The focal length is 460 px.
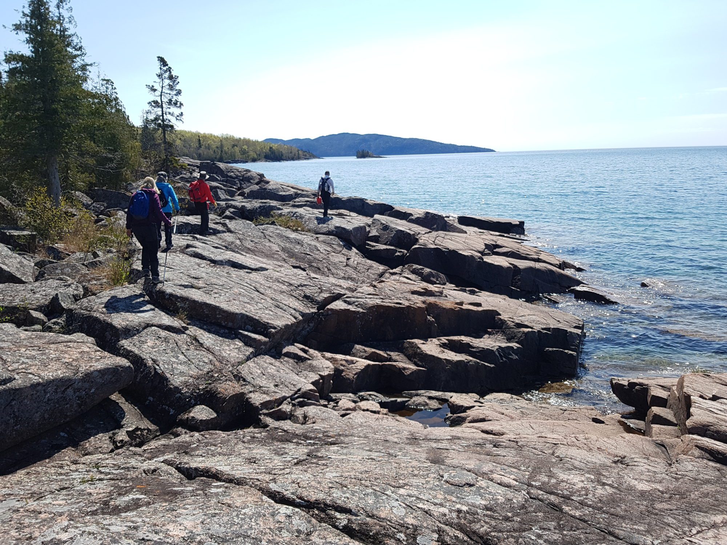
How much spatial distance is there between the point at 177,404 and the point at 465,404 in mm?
7095

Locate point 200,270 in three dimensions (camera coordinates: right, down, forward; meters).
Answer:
(-4.64, -0.06, 13.19)

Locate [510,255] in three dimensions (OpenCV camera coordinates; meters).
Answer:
(8.50, -1.00, 26.88)

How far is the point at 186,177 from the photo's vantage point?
145ft

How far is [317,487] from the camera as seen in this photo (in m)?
5.31

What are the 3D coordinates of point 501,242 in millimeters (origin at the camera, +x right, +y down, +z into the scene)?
(8625, -1903, 29141)

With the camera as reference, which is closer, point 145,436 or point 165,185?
point 145,436

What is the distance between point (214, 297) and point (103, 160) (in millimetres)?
23649

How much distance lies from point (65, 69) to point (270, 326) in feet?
59.8

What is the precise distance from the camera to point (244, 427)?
8.45m

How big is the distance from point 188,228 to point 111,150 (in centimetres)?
1614

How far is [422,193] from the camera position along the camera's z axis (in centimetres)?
7312

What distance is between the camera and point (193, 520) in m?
4.48

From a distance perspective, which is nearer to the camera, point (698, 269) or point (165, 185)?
point (165, 185)

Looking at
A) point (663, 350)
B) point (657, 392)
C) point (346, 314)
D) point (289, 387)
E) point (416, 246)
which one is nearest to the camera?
point (289, 387)

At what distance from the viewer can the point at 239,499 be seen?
16.5ft

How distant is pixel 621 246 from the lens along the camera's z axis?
36.1 m

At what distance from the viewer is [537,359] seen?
1611cm

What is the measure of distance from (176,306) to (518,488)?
8204 mm

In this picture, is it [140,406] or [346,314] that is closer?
[140,406]

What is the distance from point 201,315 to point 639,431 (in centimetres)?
1081

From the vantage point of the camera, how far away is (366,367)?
510 inches

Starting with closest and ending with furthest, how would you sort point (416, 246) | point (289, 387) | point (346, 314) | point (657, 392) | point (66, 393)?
point (66, 393) < point (289, 387) < point (657, 392) < point (346, 314) < point (416, 246)
